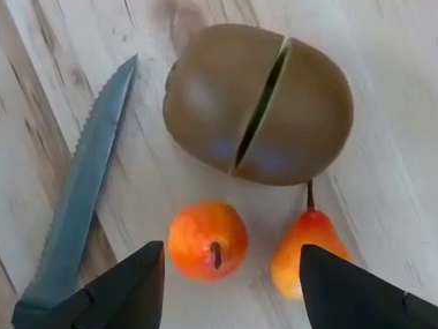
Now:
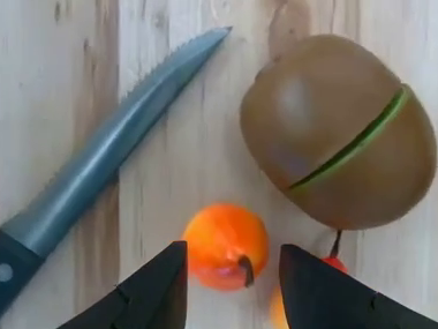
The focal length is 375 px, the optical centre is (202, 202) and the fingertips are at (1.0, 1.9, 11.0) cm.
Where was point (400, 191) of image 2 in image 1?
[327, 129]
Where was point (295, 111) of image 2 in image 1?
[205, 102]
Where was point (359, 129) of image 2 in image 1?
[259, 96]
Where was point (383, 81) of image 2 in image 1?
[266, 44]
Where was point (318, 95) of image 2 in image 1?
[217, 80]
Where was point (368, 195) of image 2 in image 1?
[297, 147]
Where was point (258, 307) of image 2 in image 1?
[267, 280]
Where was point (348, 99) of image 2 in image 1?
[241, 74]
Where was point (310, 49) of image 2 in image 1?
[197, 44]
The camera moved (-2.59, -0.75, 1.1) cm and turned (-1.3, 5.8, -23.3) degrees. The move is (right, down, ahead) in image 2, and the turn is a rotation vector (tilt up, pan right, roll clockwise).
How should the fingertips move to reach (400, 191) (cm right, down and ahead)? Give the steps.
Same point in image 1: (327, 129)
Lens distortion: small
Corrected for the turn = (327, 129) rotated by (1.3, -5.8, 23.3) degrees = (307, 169)
Parallax in x = 307 - 400 = -93 px
Pixels from centre = 307 - 202 = 105 px
Depth = (focal length · move right - pixels from centre · move ahead) / parallax = (375 · (-2.59) - 105 · 1.1) / (-93) = (-971.25 - 115.5) / (-93) = -1086.75 / (-93) = 11.7 cm
Right of the camera = (x - centre x) · depth / focal length = (400 - 202) · 11.7 / 375 = 6.2 cm
Down from the camera = (y - centre y) · depth / focal length = (191 - 202) · 11.7 / 375 = -0.3 cm
From the fingertips = (right, down, depth) - fingertips = (6.2, -0.3, 11.7) - (1.0, 1.9, 11.0) = (5.2, -2.2, 0.7) cm
Between the fingers? no
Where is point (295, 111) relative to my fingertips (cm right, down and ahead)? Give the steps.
Same point in image 1: (205, 102)
Lens distortion: small
Corrected for the turn = (205, 102) rotated by (1.3, -5.8, 23.3) degrees = (209, 95)
Parallax in x = 209 - 295 = -86 px
Pixels from centre = 209 - 202 = 7 px
Depth = (focal length · move right - pixels from centre · move ahead) / parallax = (375 · (-2.59) - 7 · 1.1) / (-86) = (-971.25 - 7.7) / (-86) = -978.95 / (-86) = 11.4 cm
Right of the camera = (x - centre x) · depth / focal length = (295 - 202) · 11.4 / 375 = 2.8 cm
Down from the camera = (y - centre y) · depth / focal length = (111 - 202) · 11.4 / 375 = -2.8 cm
From the fingertips = (right, down, depth) - fingertips = (2.8, -2.8, 11.4) - (1.0, 1.9, 11.0) = (1.8, -4.7, 0.4) cm
Between the fingers? no
